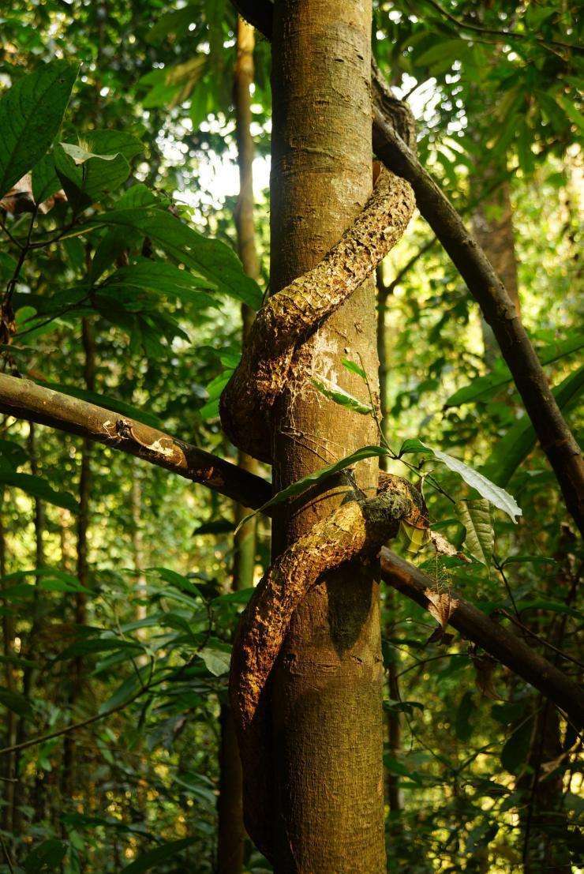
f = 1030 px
Operator: Does the background tree trunk near (x=80, y=566) lie beyond 8 m of the camera? True or false?
Robot: False
Operator: Does the curving vine loop near (x=252, y=437) appear closer to the camera than the green leaf near (x=189, y=250) in this picture? True or false?
Robot: True
Operator: Which object lies further away from the lens, point (x=338, y=436) or point (x=554, y=686)?
Robot: point (x=554, y=686)
Operator: From this vantage point, how far off is point (x=322, y=365) in m?
Robot: 1.31
